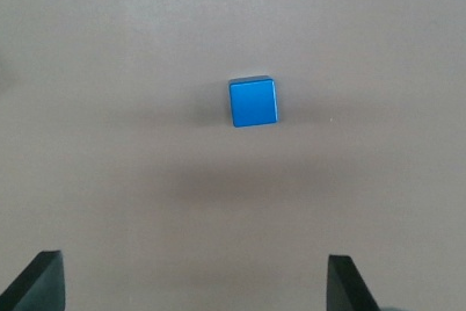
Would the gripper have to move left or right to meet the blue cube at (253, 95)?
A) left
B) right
B)

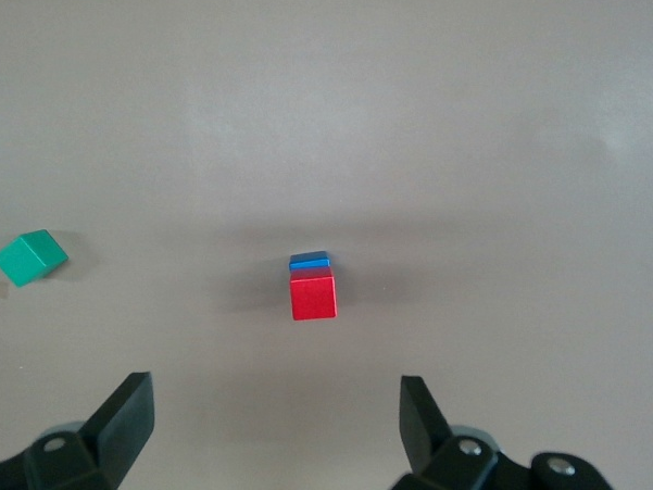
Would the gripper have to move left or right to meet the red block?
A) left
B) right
B)

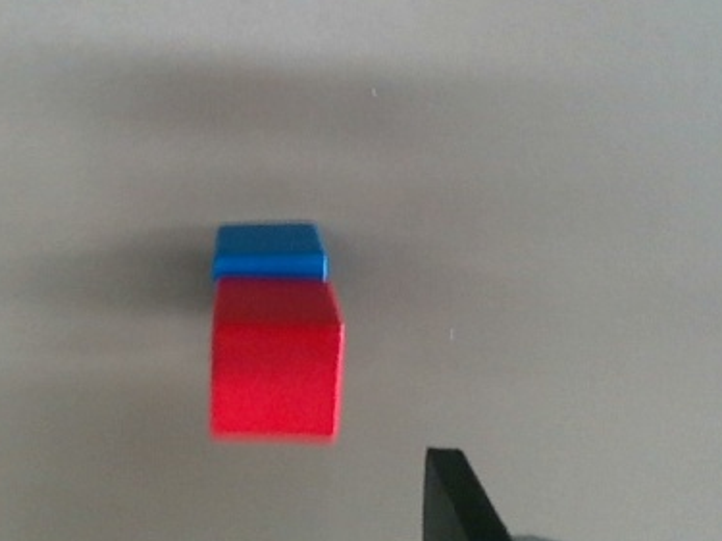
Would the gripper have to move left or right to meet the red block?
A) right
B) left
A)

